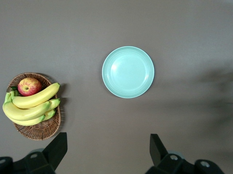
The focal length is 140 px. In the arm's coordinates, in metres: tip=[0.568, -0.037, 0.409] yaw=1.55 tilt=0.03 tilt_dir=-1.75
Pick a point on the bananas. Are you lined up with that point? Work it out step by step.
Bananas: pixel (31, 105)
Spot straight below the gripper: (117, 96)
Gap right in the picture ≈ -0.309 m
Gap up in the picture ≈ -0.021 m
Picture right, in the arm's axes = (cos(yaw), sin(yaw)) = (cos(1.55), sin(1.55)) = (0.021, 1.000)
Picture up, in the arm's axes = (-sin(yaw), cos(yaw)) = (-1.000, 0.021)
Move = gap right × picture right + gap up × picture up = -0.309 × (0.021, 1.000) + (-0.021) × (-1.000, 0.021) = (0.015, -0.309) m
Goal = tip + move = (0.568, -0.037) + (0.015, -0.309) = (0.583, -0.346) m
Distance to move = √(0.015² + (-0.309)²) = 0.309 m
Lined up (within 0.02 m)? 0.309 ≥ 0.02, so no
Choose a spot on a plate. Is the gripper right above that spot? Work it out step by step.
Plate: pixel (127, 71)
Spot straight below the gripper: (117, 96)
Gap right in the picture ≈ 0.039 m
Gap up in the picture ≈ 0.094 m
Picture right, in the arm's axes = (cos(yaw), sin(yaw)) = (cos(1.55), sin(1.55)) = (0.021, 1.000)
Picture up, in the arm's axes = (-sin(yaw), cos(yaw)) = (-1.000, 0.021)
Move = gap right × picture right + gap up × picture up = 0.039 × (0.021, 1.000) + 0.094 × (-1.000, 0.021) = (-0.093, 0.041) m
Goal = tip + move = (0.568, -0.037) + (-0.093, 0.041) = (0.475, 0.004) m
Distance to move = √((-0.093)² + 0.041²) = 0.102 m
Lined up (within 0.02 m)? 0.102 ≥ 0.02, so no
